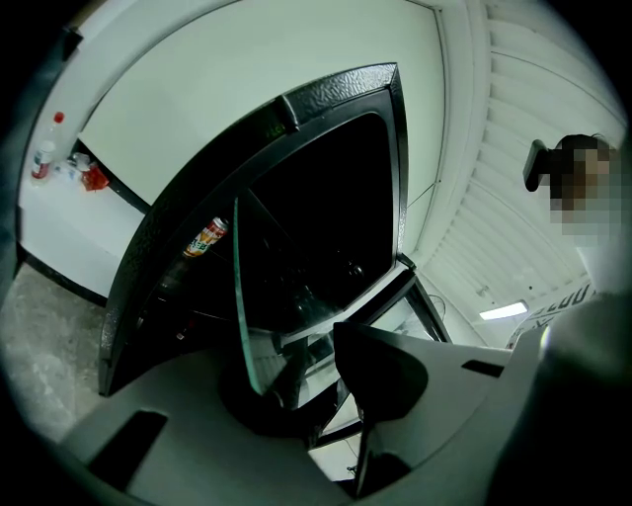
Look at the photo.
lens-to-can @ (205, 238) distance = 25 centimeters
more distant of point (441, 199) / point (343, 116) = point (441, 199)
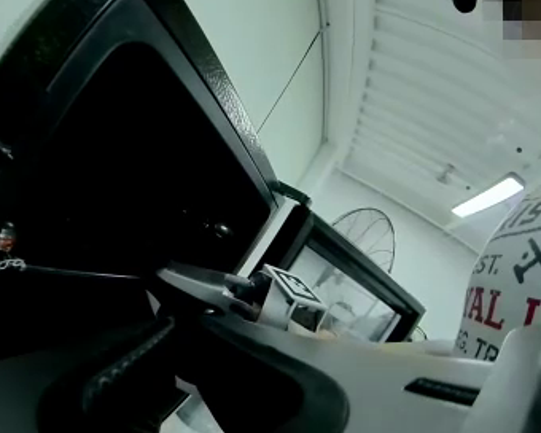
lens-to-point (368, 58) distance = 180 centimeters
more distant of point (279, 120) / point (336, 86) = point (336, 86)
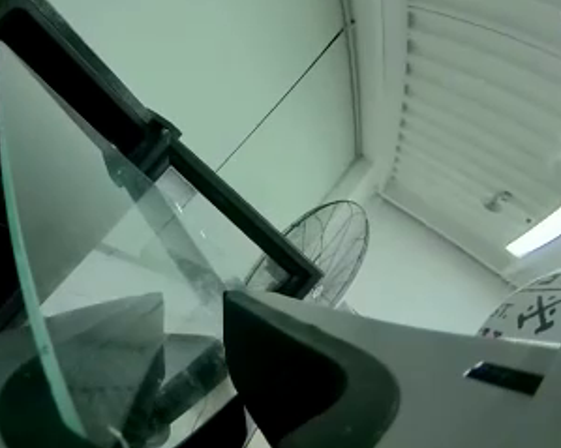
lens-to-point (192, 113) distance = 108 centimeters
more distant of point (361, 132) / point (314, 75) = point (361, 132)
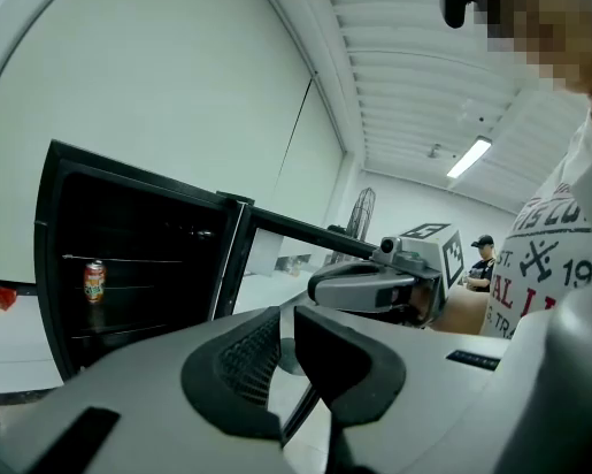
lens-to-point (137, 138) distance = 43 centimeters
more distant of point (225, 168) / point (423, 154) = point (423, 154)
